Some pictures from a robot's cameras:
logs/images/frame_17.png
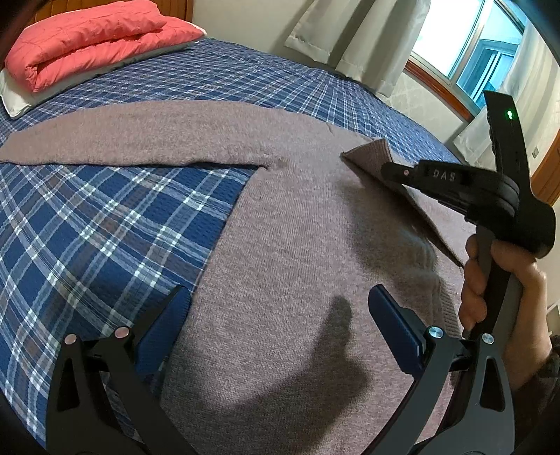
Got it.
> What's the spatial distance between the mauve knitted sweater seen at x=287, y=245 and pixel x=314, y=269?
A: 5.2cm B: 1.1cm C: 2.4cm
C
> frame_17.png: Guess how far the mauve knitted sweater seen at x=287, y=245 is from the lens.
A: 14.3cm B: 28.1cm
A
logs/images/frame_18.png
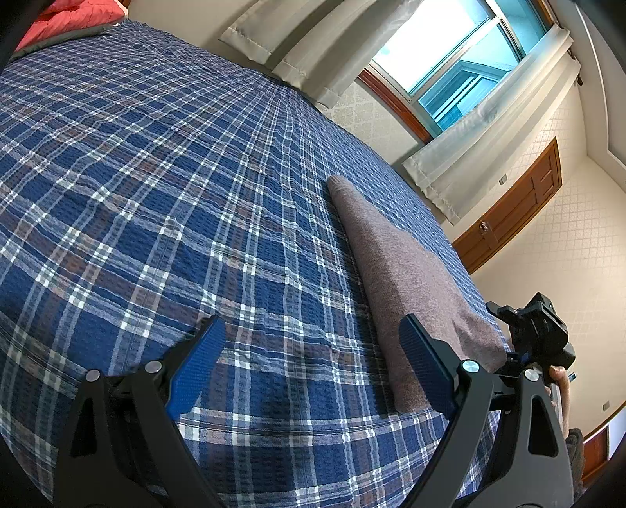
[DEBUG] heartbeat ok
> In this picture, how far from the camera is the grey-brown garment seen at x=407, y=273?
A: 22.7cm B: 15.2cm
A
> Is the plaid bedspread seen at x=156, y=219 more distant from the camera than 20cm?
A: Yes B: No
B
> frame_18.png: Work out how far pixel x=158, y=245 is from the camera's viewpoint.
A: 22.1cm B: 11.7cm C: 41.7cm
B
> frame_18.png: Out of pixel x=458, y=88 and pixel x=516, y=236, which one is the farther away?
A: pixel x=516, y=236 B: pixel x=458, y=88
A
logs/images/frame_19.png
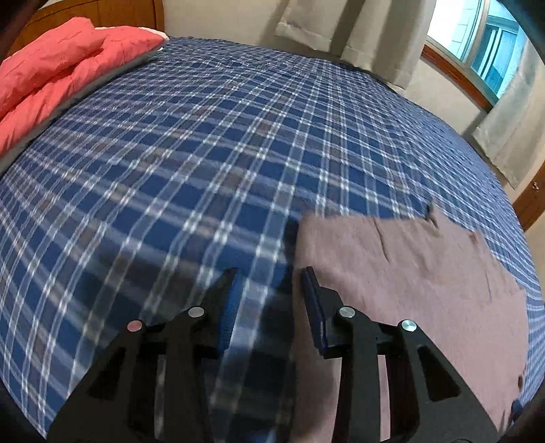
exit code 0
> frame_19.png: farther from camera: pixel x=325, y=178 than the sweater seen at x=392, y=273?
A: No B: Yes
B
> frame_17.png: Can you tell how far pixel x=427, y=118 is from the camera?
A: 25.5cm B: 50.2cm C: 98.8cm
C
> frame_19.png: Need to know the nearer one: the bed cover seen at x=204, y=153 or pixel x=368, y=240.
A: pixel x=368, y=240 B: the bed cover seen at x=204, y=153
A
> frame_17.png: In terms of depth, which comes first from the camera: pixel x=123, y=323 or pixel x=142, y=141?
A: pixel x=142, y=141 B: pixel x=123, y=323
B
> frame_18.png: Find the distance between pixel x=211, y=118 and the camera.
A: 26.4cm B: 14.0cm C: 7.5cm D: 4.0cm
A
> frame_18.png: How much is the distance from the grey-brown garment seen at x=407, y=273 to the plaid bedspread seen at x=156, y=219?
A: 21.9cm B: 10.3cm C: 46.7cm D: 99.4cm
A
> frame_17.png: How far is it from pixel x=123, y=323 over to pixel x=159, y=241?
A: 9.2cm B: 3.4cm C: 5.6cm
C
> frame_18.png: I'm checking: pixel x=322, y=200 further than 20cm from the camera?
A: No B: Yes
B
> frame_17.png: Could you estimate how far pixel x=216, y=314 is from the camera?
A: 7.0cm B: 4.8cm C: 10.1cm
C
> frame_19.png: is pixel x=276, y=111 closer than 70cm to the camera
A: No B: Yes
B
